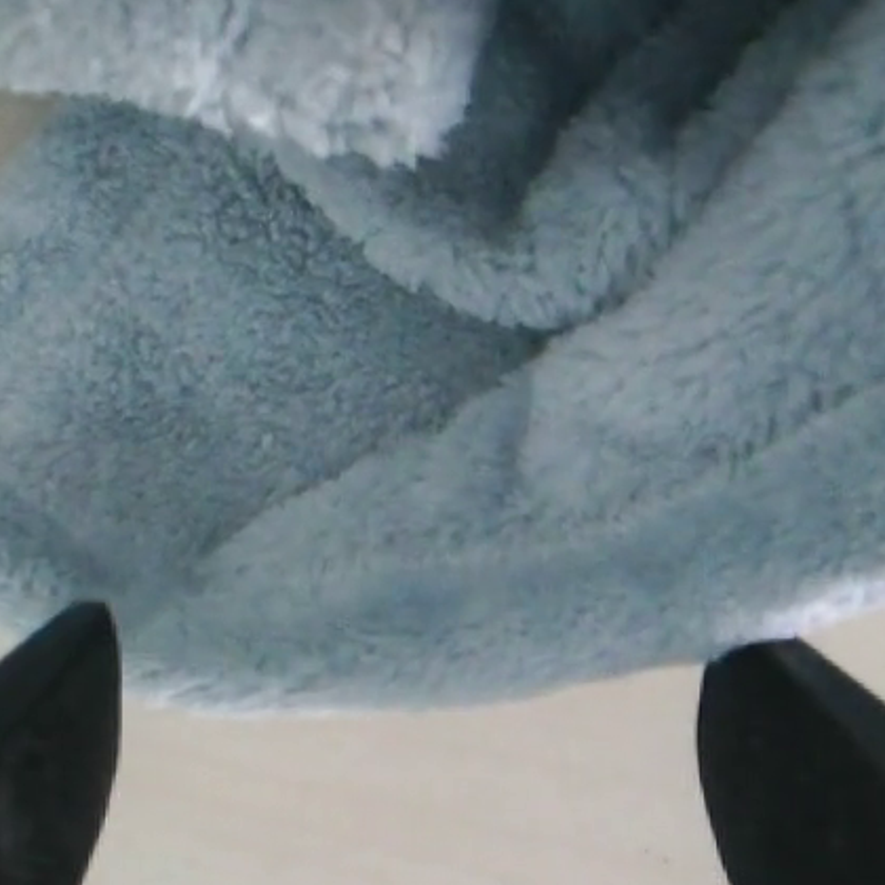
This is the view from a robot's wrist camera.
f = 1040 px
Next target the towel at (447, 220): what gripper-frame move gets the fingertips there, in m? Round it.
right: 0.00, up: 0.05 and forward: 0.03
